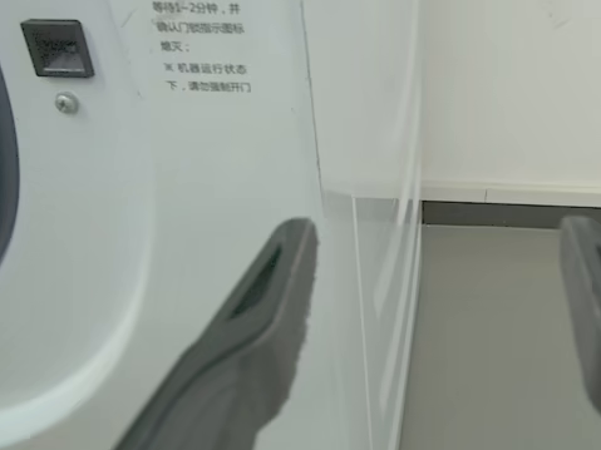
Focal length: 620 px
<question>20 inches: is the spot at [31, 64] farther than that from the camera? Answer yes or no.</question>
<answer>No</answer>
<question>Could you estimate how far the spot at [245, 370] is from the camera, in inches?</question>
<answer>3.4 inches</answer>
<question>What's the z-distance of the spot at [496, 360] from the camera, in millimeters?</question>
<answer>721 millimeters</answer>
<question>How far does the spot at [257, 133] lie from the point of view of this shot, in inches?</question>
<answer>9.2 inches</answer>
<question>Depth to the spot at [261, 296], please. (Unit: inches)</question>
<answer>3.8 inches</answer>
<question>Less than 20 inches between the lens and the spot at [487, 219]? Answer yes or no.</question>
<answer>No</answer>
